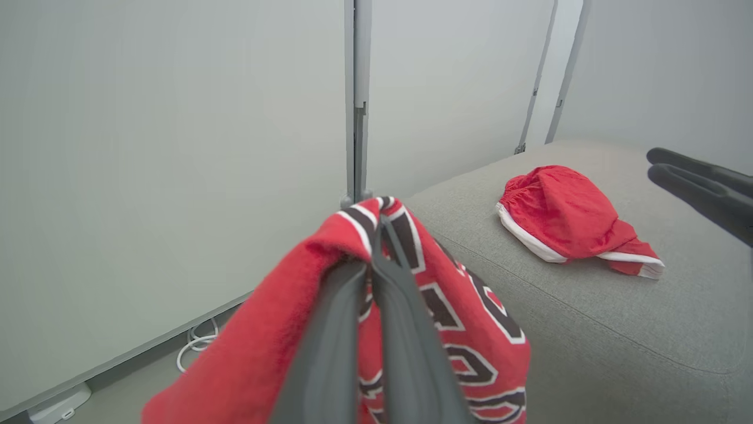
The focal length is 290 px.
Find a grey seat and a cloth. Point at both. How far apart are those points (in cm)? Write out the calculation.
Grey seat: at (642, 360), depth ~ 30.7 cm
Cloth: at (557, 214), depth ~ 41.8 cm
Difference in the image plane ~ 16.3 cm
Depth difference = 41.8 - 30.7 = 11.1 cm
Straight-line distance = sqrt(difference in the image plane**2 + depth difference**2) = sqrt(16.3**2 + 11.1**2) = 19.7 cm
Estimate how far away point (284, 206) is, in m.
0.71
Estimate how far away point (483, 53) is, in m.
1.03
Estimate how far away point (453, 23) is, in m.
0.87
